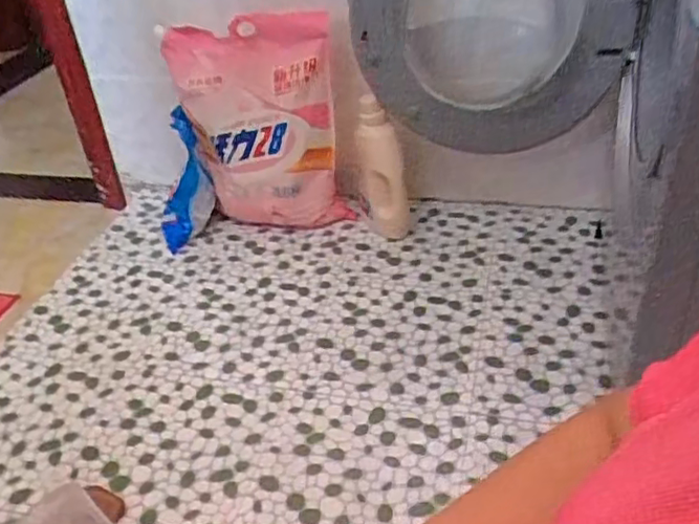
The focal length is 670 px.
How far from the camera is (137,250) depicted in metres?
1.557

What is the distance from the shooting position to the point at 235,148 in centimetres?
148.3

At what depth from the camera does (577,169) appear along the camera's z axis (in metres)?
1.472

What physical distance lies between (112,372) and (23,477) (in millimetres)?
235

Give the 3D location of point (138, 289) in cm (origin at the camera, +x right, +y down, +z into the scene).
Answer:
(-44.7, 5.9, 142.3)

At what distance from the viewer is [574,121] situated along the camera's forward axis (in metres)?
1.349

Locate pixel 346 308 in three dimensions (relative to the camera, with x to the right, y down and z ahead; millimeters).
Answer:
(-6, 91, 1310)

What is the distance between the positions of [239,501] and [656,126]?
33.70 inches

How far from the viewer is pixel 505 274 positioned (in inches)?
54.13

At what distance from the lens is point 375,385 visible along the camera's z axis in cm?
114.5

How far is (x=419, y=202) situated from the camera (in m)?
1.563

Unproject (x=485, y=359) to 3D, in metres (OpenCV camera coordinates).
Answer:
(0.237, 0.170, 1.165)

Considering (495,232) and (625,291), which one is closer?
(625,291)

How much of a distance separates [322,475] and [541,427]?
0.347m

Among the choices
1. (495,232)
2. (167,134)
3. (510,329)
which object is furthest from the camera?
(167,134)

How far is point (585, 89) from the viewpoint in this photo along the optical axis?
1.288 meters

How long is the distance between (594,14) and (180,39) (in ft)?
2.615

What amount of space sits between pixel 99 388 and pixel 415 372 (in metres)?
0.561

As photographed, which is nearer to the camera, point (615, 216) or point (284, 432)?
point (284, 432)

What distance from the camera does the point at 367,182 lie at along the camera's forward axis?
149.8 cm

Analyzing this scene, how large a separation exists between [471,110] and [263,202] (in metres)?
0.524

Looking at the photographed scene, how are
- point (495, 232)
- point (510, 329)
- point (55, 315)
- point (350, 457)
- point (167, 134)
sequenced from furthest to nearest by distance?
point (167, 134) → point (495, 232) → point (55, 315) → point (510, 329) → point (350, 457)

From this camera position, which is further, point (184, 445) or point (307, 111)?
point (307, 111)
